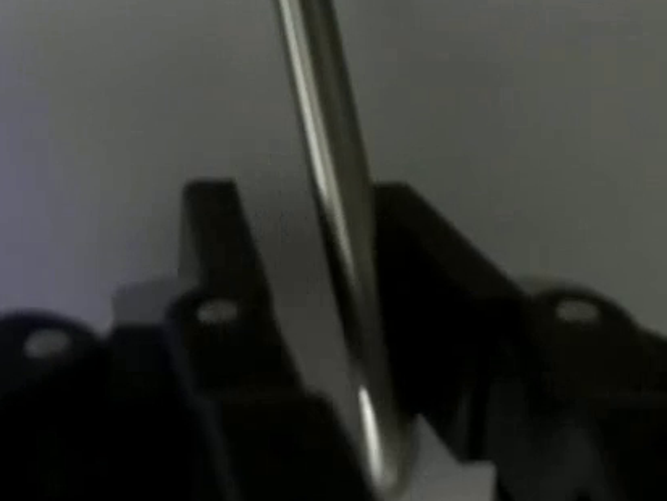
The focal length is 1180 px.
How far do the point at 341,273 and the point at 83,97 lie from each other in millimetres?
46

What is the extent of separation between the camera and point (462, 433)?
14.0cm

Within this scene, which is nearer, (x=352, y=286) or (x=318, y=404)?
(x=318, y=404)

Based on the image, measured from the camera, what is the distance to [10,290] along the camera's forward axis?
0.542 feet

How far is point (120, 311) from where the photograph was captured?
0.548 ft

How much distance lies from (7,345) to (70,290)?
5.2 cm

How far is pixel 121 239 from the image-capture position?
0.171 metres

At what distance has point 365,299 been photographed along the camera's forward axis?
157 millimetres

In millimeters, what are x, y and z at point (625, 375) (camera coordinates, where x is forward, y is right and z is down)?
(126, 28, 12)

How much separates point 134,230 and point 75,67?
26 mm

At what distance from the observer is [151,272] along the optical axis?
17.3 cm

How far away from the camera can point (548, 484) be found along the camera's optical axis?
0.107m

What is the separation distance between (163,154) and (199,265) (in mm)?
35

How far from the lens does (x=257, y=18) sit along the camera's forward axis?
180 millimetres

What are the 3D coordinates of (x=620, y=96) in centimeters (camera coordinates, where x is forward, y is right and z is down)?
(20.1, 4.5, -2.5)

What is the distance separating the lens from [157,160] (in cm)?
17.3

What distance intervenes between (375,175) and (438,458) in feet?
0.139

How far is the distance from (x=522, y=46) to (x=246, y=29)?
0.149 ft

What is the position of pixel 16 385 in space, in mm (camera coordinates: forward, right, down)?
(111, -30, 13)
